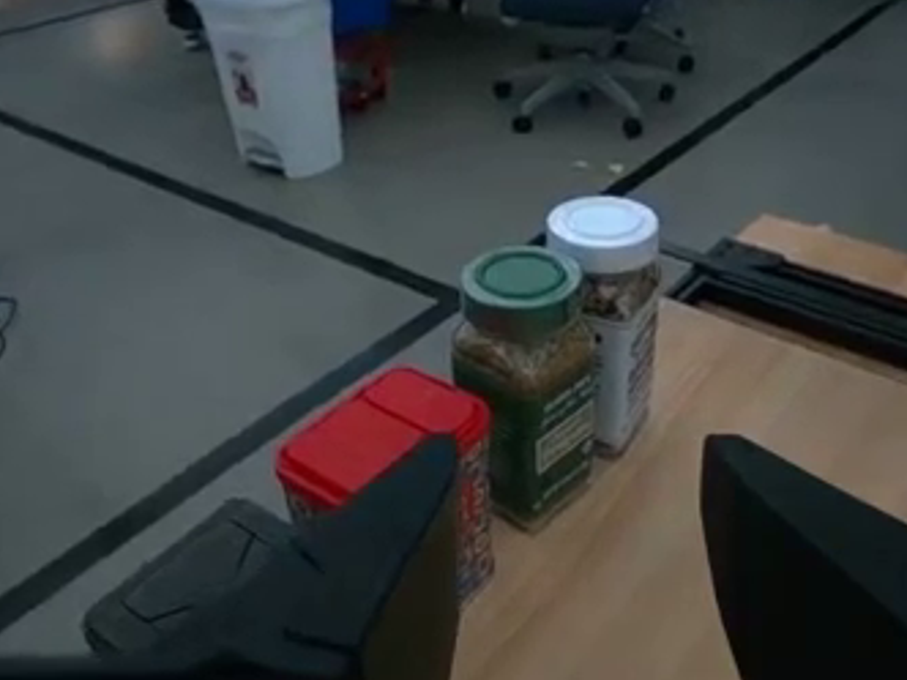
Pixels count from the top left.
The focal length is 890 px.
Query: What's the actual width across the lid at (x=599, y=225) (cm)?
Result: 4.3 cm
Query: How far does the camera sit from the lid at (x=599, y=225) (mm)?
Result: 350 mm
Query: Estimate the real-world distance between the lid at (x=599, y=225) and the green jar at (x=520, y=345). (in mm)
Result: 67 mm
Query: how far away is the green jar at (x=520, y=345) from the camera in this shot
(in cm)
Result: 31.4 cm
